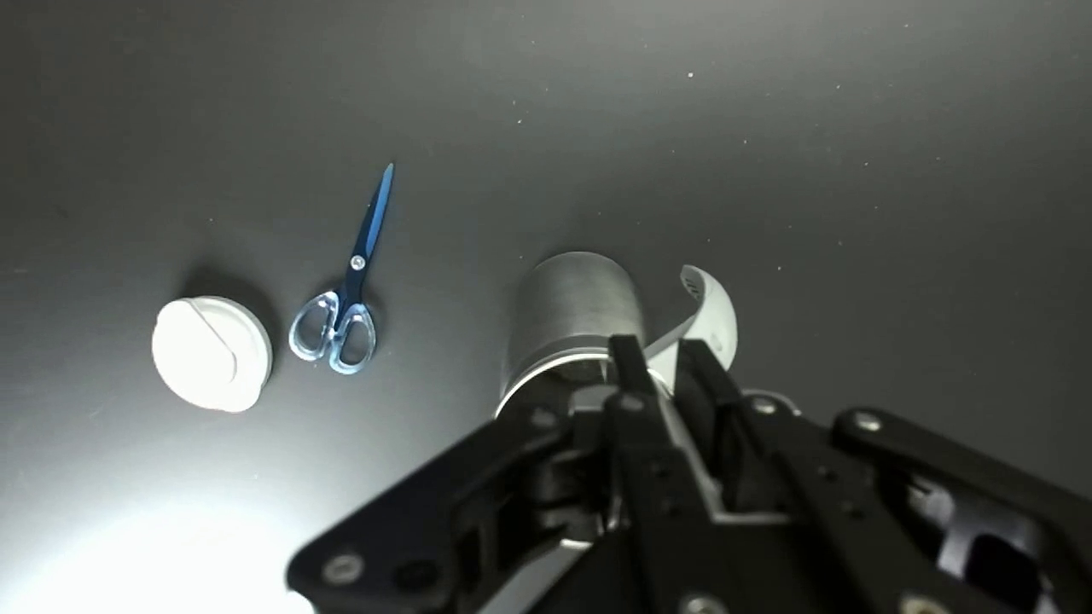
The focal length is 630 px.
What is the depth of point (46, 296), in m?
0.481
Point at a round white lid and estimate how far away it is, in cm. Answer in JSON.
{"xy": [210, 339], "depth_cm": 46.9}
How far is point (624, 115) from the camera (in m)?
0.439
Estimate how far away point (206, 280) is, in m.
0.475
